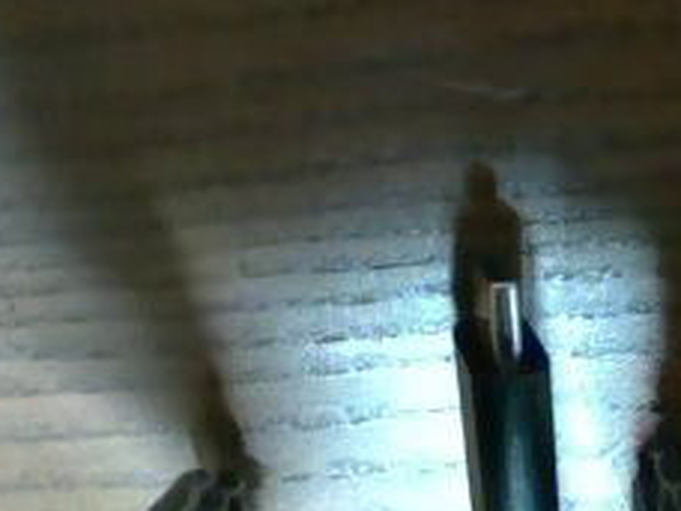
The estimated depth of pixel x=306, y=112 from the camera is 2.8 inches.
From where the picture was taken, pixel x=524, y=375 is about 3.2 inches away.
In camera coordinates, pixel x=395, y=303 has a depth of 3.2 inches.
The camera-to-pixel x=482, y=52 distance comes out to 2.7 inches.
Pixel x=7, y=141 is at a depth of 3.0 inches.
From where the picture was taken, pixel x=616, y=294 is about 3.1 inches away.
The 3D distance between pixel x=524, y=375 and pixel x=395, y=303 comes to 0.5 inches.
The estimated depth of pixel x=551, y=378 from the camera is 3.4 inches.
